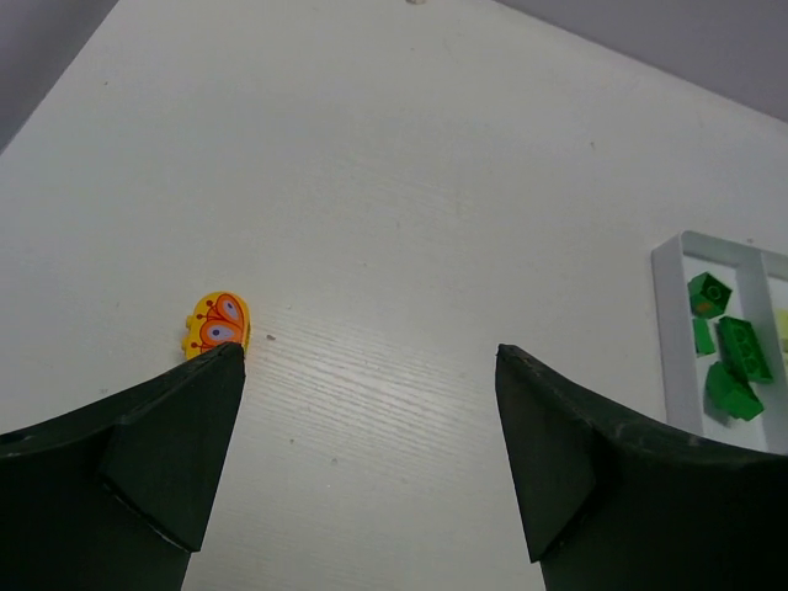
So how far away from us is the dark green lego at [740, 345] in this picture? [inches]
Close to 17.9 inches.
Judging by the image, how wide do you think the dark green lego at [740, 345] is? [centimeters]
I'd estimate 3.8 centimeters.
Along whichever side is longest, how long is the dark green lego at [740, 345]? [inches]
It measures roughly 2.6 inches.
